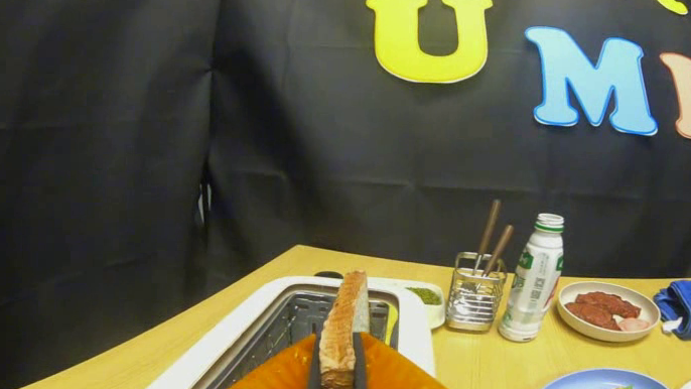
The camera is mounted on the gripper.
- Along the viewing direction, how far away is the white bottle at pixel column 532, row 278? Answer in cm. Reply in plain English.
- Approximately 36 centimetres.
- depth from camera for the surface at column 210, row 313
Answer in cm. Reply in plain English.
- It's 44 centimetres away.
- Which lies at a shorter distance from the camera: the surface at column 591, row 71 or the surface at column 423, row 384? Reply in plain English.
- Going with the surface at column 423, row 384.
